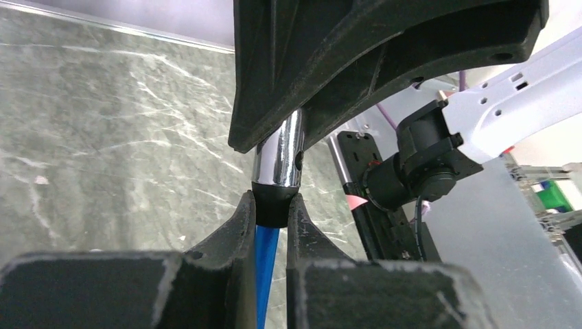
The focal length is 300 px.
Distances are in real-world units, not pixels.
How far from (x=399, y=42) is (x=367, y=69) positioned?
1.7 cm

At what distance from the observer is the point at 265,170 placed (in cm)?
13.9

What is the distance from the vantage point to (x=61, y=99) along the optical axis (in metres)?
0.281

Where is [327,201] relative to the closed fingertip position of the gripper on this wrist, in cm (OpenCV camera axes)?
(5.4, 2.8, 22.8)

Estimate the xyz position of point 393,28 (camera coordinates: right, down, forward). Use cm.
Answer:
(3.3, -4.4, 9.3)

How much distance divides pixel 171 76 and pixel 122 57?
0.055 metres

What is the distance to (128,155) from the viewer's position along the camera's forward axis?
0.285 meters

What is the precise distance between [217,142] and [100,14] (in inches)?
8.69

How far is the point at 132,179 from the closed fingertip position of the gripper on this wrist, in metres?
0.191

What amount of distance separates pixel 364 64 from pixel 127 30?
346 millimetres

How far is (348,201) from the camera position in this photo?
39.9 cm

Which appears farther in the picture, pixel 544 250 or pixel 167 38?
pixel 544 250

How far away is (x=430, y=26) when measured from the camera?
0.116 metres

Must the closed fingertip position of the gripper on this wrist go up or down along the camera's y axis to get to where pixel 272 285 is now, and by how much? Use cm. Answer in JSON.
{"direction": "down", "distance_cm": 10.0}

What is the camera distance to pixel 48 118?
26.7 centimetres

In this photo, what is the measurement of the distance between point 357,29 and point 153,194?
0.250 m

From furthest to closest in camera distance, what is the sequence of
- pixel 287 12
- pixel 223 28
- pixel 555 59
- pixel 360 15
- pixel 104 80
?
pixel 223 28
pixel 104 80
pixel 555 59
pixel 287 12
pixel 360 15

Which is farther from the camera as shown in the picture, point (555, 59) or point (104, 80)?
point (104, 80)

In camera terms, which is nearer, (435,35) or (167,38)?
(435,35)

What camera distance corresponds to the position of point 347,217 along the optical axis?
38.0 centimetres

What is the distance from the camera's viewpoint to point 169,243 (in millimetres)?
266

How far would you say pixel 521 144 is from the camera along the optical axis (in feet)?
2.727

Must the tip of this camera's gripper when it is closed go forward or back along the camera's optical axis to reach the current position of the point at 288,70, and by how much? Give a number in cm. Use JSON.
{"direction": "back", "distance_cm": 3.0}

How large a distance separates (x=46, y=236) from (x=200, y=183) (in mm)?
130

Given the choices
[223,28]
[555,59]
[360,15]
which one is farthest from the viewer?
[223,28]

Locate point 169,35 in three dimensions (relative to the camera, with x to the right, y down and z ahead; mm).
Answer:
(-159, -172, 388)

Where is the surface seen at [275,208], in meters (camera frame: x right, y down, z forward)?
(-0.007, 0.020, 0.140)
